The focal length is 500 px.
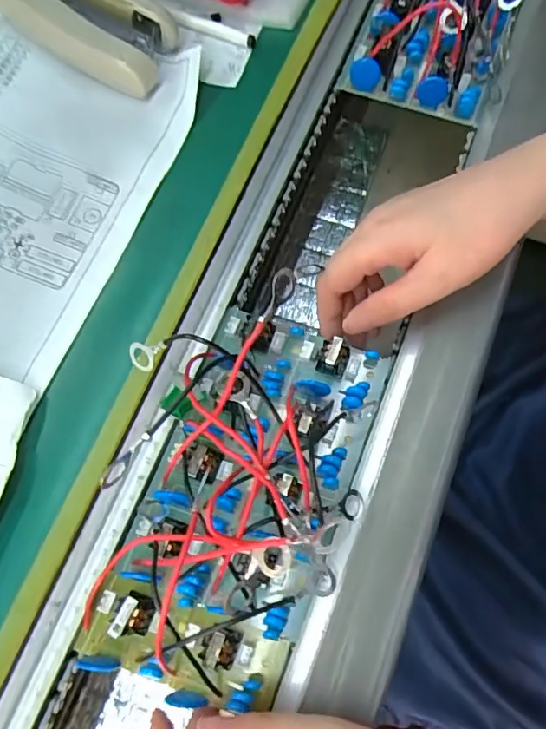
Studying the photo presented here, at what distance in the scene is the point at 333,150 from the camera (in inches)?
18.05

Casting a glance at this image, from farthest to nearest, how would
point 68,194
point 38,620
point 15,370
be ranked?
point 68,194
point 15,370
point 38,620

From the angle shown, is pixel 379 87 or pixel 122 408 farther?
pixel 379 87

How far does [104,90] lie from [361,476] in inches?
11.55

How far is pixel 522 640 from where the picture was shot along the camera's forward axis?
31.9 cm

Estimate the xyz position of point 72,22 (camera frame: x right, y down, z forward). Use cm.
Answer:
(-11.6, -19.9, 33.0)

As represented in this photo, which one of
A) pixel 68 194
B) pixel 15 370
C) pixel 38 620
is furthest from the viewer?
pixel 68 194

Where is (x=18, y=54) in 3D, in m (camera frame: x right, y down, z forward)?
(-0.154, -0.188, 0.345)

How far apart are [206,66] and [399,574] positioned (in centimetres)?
34.5

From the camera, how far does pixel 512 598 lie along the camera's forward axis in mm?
337

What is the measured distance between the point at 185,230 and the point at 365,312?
12.9 cm

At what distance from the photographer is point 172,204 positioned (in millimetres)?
328

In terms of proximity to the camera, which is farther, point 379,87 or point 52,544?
point 379,87

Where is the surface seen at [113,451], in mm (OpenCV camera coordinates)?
(-80, 46, 262)

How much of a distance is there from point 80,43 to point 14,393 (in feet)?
0.707

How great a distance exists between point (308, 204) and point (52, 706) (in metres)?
0.390

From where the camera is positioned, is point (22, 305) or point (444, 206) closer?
point (444, 206)

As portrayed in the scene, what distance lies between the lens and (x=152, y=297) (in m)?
0.304

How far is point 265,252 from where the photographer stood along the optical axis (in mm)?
323

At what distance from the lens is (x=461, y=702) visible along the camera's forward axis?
0.352 m

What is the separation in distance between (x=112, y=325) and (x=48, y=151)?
12.7cm

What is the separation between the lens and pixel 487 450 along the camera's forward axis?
41.8cm

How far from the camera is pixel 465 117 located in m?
0.343
